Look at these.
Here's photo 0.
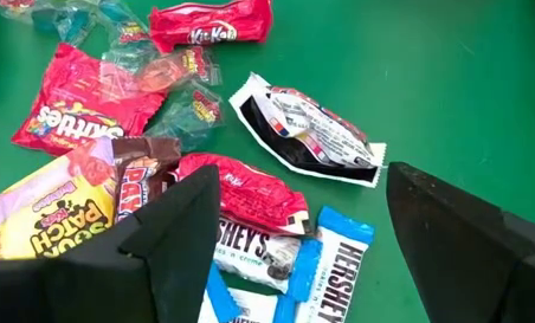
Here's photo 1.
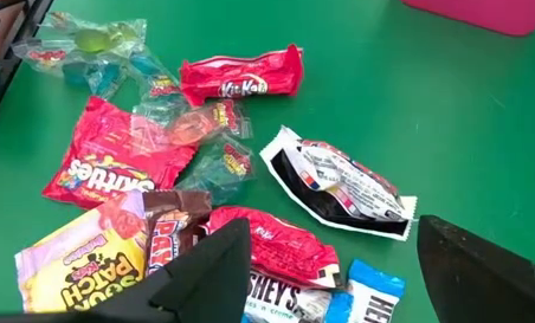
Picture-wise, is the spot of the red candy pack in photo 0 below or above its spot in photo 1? above
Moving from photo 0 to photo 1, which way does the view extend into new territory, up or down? up
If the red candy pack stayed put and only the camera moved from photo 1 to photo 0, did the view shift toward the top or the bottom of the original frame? the bottom
